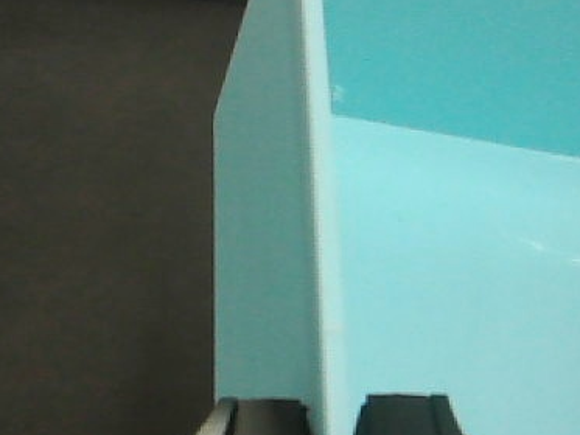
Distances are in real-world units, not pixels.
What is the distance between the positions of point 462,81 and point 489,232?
0.051m

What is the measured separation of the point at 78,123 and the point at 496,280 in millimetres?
610

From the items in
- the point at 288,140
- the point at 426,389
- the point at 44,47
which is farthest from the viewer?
the point at 44,47

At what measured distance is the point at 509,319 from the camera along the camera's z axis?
234 millimetres

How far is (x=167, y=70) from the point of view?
2.913ft

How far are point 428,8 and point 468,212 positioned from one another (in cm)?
6.9

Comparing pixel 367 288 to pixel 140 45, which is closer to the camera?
pixel 367 288

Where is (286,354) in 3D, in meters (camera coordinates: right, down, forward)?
(-0.001, 0.025, 0.140)

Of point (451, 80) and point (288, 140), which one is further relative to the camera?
point (451, 80)

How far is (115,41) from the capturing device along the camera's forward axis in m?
0.921

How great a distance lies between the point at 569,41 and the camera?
22.7 centimetres

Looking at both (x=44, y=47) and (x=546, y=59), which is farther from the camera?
(x=44, y=47)

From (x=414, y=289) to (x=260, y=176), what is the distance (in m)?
0.077

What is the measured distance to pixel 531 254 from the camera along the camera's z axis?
0.841ft

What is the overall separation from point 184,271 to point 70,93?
11.39 inches

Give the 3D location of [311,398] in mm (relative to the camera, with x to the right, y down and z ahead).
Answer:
(3, 28, 117)

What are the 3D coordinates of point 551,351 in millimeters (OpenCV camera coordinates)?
(81, 42, 235)

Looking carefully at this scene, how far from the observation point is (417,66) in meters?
0.232

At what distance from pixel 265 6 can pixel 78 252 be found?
1.528 feet

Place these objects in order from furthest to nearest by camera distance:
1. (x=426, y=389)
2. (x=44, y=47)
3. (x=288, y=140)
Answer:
(x=44, y=47) → (x=426, y=389) → (x=288, y=140)

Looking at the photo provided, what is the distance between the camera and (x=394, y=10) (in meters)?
0.221

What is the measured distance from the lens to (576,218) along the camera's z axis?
271mm

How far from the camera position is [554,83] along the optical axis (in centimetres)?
23.8
